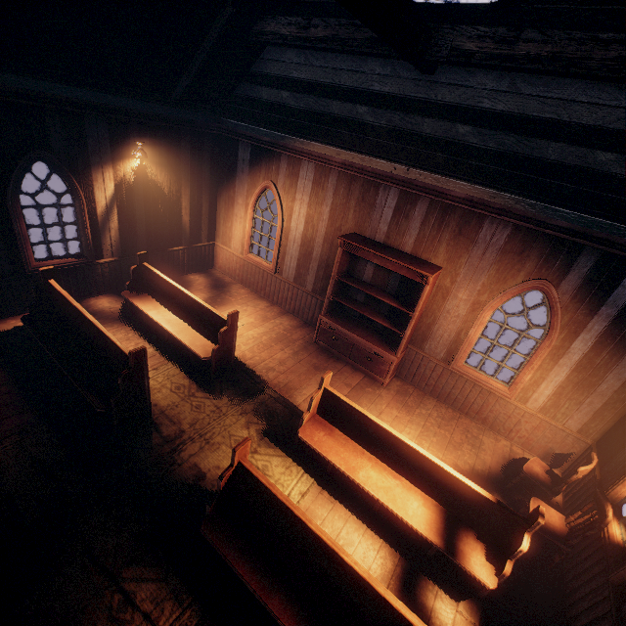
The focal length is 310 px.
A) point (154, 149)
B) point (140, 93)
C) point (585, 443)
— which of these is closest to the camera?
point (585, 443)

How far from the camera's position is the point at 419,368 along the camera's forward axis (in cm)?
675

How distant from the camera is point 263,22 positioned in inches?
232

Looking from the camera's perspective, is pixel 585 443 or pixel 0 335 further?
pixel 0 335

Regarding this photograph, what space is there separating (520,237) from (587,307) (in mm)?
1448

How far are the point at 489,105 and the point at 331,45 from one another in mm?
2803

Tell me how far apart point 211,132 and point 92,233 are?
3693 mm

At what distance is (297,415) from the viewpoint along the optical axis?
5547mm

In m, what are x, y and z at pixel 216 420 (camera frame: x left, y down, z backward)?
(1.57, 1.75, -5.11)

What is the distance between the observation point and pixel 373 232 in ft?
21.2

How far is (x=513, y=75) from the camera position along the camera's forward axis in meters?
4.52

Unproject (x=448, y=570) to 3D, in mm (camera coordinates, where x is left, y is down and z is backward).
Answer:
(-1719, 3270, -3971)

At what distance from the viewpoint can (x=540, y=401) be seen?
559cm

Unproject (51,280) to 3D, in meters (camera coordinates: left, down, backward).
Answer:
(4.70, -0.59, -5.62)

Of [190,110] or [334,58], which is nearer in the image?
[334,58]

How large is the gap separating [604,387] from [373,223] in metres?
4.78

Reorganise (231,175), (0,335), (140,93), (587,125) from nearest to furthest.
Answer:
(587,125) < (0,335) < (140,93) < (231,175)

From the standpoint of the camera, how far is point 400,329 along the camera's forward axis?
6395 millimetres

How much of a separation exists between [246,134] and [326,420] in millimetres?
6695

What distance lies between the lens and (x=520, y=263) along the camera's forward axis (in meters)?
5.13

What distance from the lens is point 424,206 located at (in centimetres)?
573

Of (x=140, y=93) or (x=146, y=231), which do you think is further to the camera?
(x=146, y=231)

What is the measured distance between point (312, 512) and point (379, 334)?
12.6 ft
